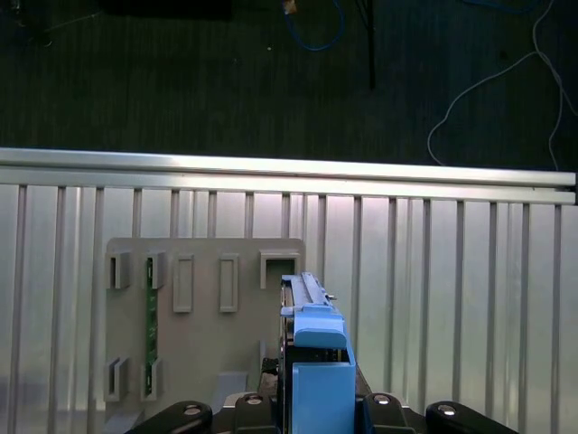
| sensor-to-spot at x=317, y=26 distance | 48 inches. |
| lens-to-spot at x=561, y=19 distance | 51 inches. |
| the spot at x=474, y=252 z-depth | 16 inches. |
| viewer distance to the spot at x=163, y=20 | 47 inches. |
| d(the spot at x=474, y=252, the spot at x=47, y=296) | 18 inches. |
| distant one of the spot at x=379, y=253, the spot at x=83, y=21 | The spot at x=83, y=21. |
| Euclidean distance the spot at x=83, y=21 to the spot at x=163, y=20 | 10 inches. |
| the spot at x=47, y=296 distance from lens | 15 inches. |
